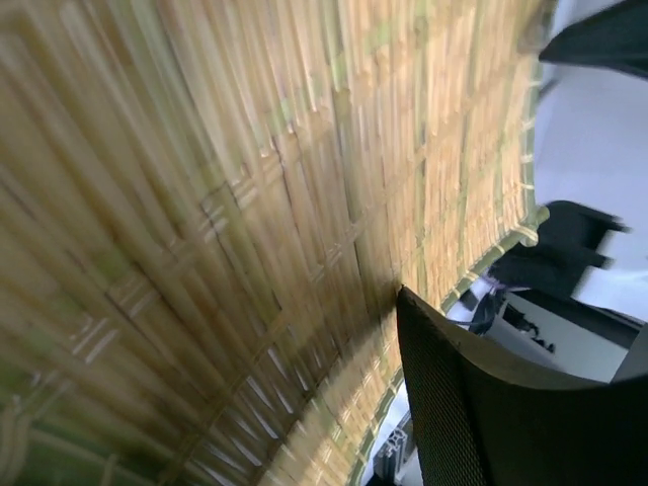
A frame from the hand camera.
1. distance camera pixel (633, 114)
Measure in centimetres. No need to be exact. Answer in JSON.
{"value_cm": 52}
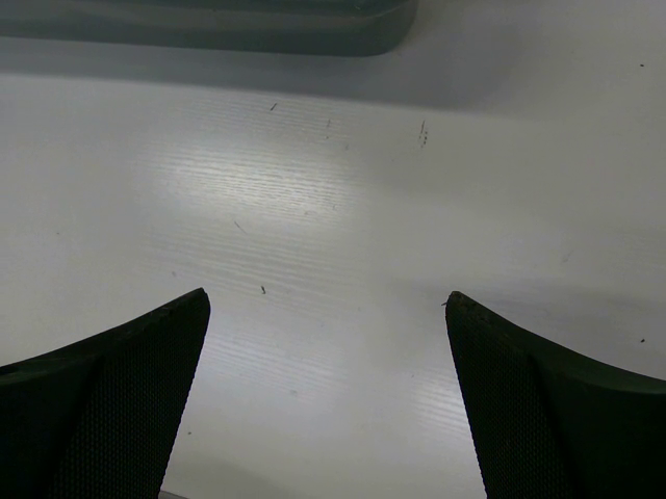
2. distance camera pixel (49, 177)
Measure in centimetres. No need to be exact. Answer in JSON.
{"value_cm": 36}
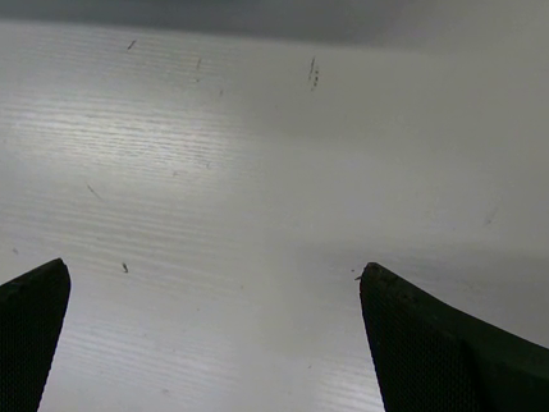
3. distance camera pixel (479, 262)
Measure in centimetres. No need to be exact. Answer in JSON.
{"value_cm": 30}
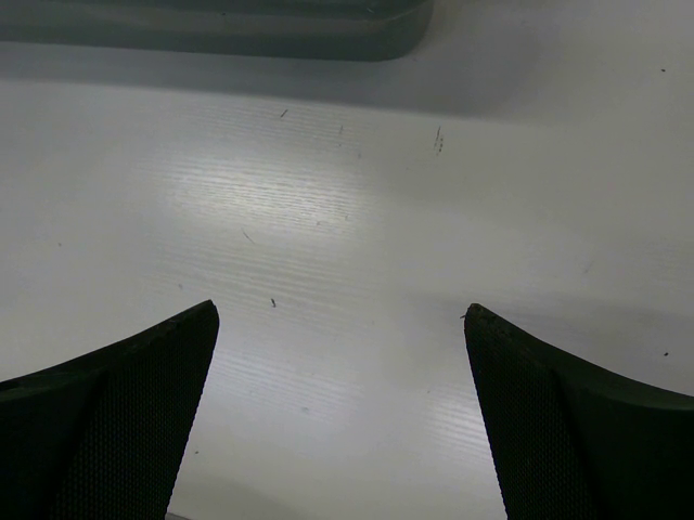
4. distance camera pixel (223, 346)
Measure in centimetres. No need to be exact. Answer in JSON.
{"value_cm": 34}
